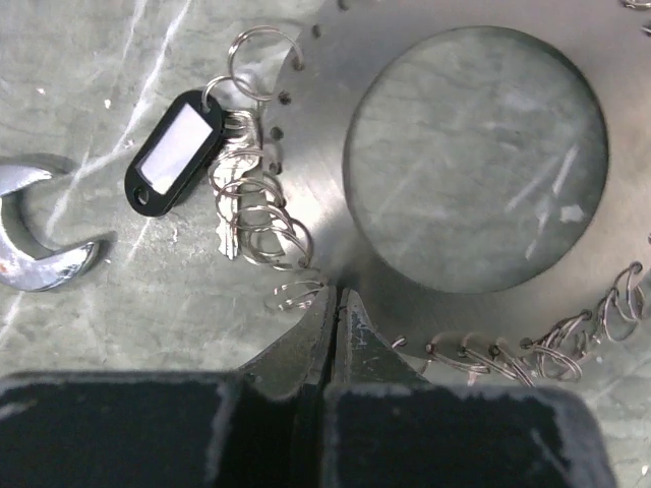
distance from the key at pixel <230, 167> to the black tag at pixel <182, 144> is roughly 1.7 centimetres
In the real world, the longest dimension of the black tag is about 4.9 centimetres.
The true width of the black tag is 2.0 centimetres.
